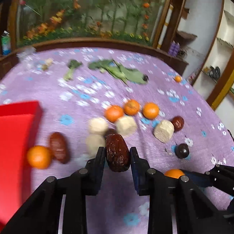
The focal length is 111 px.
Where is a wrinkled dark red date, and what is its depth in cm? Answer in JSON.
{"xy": [117, 156], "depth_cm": 10.7}
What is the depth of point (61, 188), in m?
0.061
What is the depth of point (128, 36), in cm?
107.0
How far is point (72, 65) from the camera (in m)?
0.323
